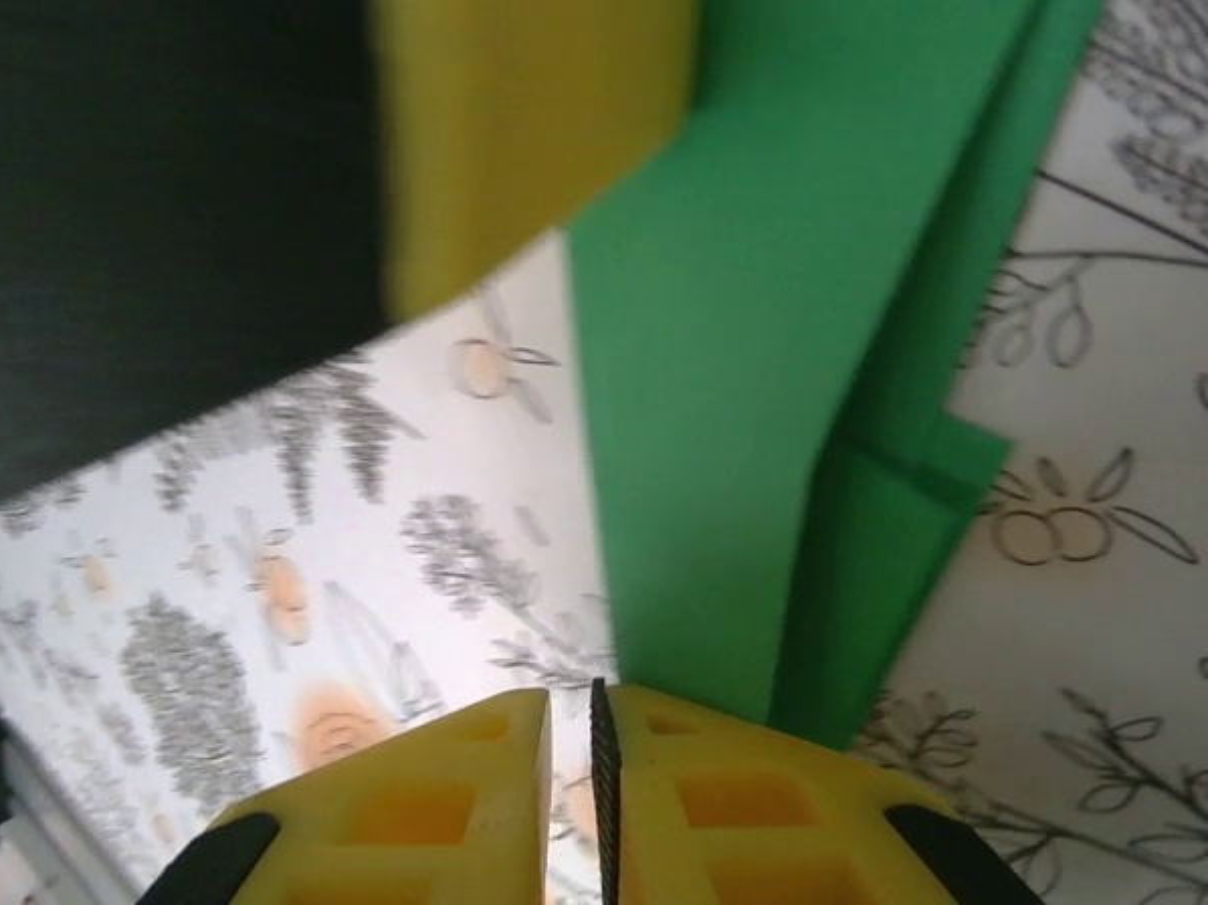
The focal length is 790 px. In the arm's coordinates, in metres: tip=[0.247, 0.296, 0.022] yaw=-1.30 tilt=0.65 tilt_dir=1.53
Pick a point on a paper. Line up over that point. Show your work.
Paper: pixel (764, 340)
Spot straight below the gripper: (620, 681)
Gap right in the image ~ 0.018 m
Gap up in the image ~ 0.045 m
Image right, in the arm's axes = (cos(yaw), sin(yaw)) = (cos(-1.30), sin(-1.30)) = (0.267, -0.964)
Image up, in the arm's axes = (-sin(yaw), cos(yaw)) = (0.964, 0.267)
Move = gap right * image right + gap up * image up = 0.018 * (0.267, -0.964) + 0.045 * (0.964, 0.267) = (0.048, -0.005) m
Target = tip + move = (0.247, 0.296) + (0.048, -0.005) = (0.295, 0.291) m
Length of the move = sqrt(0.048**2 + (-0.005)**2) = 0.048 m
Lined up before moving (within 0.02 m)? 0.048 >= 0.02, so no
